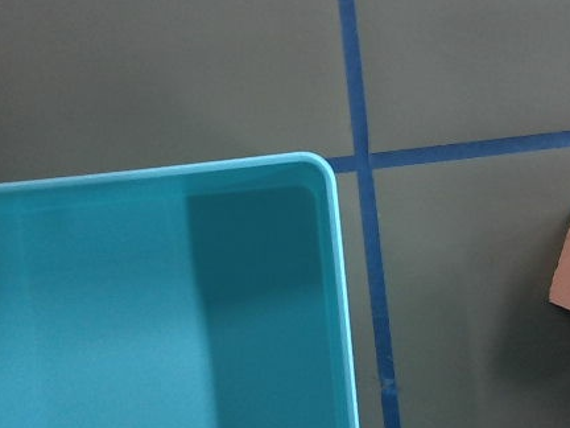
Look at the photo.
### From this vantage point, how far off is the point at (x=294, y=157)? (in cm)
27.2 cm

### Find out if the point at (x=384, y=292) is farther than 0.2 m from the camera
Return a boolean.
True

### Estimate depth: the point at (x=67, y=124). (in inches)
14.9 in

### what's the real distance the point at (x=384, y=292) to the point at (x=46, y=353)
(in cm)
20.6 cm

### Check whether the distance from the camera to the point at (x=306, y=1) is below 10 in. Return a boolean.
False

